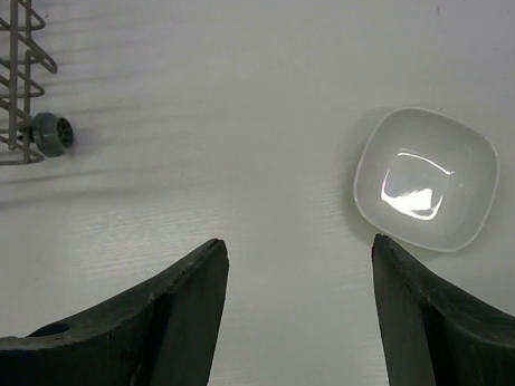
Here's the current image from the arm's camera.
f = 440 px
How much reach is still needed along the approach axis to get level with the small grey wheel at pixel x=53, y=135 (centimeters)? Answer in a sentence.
Along the tool axis, the small grey wheel at pixel x=53, y=135 sits beyond the tool tip by 17.2 cm.

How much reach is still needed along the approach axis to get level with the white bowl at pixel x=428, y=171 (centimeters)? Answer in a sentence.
Along the tool axis, the white bowl at pixel x=428, y=171 sits beyond the tool tip by 17.3 cm.

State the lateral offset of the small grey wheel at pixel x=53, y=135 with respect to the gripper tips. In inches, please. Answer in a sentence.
The sideways correction needed to align the end effector with the small grey wheel at pixel x=53, y=135 is 7.8 in to the left.

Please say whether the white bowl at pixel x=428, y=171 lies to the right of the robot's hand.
Yes

